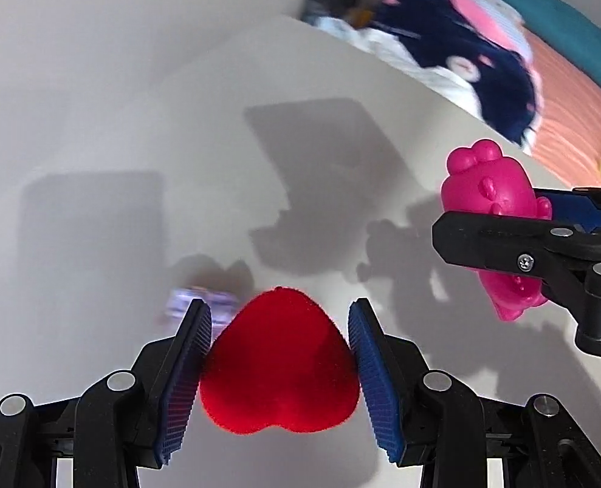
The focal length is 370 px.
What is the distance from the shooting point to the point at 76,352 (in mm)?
159

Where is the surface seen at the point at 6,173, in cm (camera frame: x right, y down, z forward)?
(-18.5, -4.3, 18.0)

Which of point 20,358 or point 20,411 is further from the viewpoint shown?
point 20,358

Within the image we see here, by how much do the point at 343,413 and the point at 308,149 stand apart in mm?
189

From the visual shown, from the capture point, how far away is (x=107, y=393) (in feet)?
0.227

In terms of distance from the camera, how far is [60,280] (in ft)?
0.569

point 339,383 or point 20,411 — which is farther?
point 339,383

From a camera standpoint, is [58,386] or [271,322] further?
[58,386]

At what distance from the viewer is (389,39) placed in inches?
17.50

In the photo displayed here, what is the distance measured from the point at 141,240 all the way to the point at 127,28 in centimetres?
14.6

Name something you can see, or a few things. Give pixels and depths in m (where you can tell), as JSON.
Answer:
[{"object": "white table", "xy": [98, 265], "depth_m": 0.183}, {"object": "red fuzzy heart", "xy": [277, 368], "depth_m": 0.098}, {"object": "pink toy", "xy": [493, 204]}]

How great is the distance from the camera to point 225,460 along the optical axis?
0.151 m

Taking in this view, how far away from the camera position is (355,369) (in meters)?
0.107

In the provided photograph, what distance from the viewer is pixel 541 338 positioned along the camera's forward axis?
0.217 meters

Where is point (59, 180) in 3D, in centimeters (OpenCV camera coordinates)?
(-15.3, -4.0, 20.1)

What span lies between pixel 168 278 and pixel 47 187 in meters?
0.105

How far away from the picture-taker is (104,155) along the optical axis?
8.54 inches

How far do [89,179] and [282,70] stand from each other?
0.182 metres
